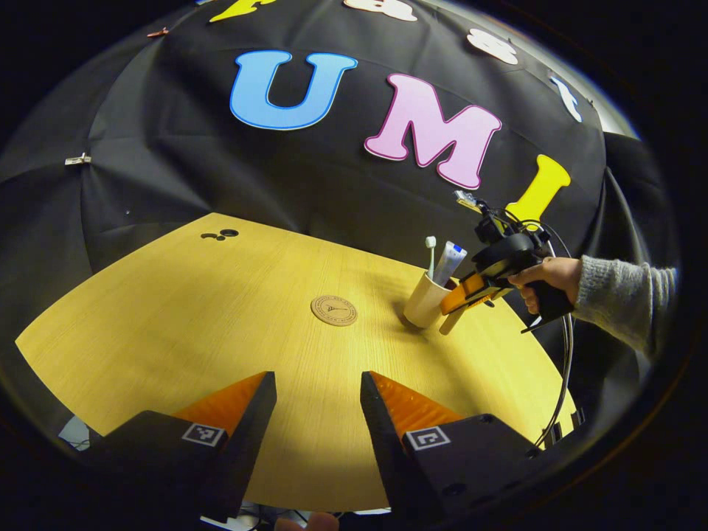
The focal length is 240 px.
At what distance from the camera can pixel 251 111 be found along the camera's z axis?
44.8 cm

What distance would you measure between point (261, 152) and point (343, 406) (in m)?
0.677

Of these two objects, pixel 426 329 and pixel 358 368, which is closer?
pixel 358 368

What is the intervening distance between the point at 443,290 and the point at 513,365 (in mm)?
309

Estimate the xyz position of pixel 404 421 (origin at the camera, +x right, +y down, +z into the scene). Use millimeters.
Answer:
(27, 83, 88)

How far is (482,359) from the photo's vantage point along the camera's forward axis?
1.354ft

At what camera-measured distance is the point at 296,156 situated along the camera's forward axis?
0.564 meters

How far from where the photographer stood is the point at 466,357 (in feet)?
1.336

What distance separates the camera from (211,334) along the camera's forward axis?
275 mm

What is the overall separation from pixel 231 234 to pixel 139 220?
0.349 meters

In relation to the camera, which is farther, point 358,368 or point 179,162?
point 179,162

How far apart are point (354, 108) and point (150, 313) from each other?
2.177ft

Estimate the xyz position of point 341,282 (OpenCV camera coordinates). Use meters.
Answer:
(-0.030, 0.044, 0.546)

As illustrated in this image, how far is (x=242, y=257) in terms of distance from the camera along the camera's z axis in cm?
49.9

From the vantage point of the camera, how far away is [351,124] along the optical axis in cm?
50.7

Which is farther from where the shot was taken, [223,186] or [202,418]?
[223,186]

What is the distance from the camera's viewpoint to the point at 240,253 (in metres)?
0.518

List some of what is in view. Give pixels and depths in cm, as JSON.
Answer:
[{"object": "desktop", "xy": [206, 324], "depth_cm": 28.6}, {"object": "coaster", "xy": [334, 310], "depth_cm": 43.4}, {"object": "cup", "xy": [427, 299], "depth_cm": 41.8}]
